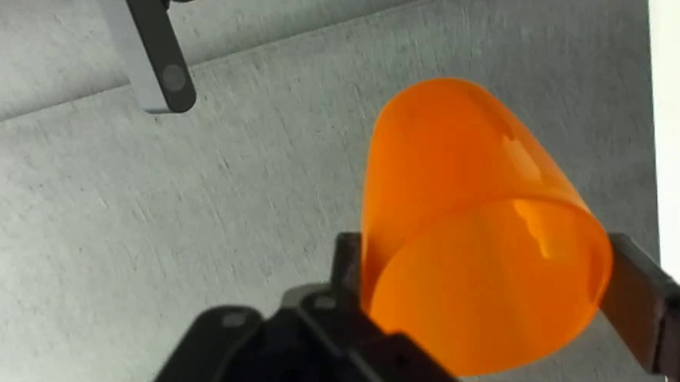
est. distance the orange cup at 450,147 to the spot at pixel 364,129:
73.2 centimetres
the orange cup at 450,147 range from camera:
15.5 centimetres
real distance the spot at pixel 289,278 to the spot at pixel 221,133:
26.7 centimetres
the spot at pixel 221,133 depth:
85.8 centimetres
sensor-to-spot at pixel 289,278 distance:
95.3 centimetres
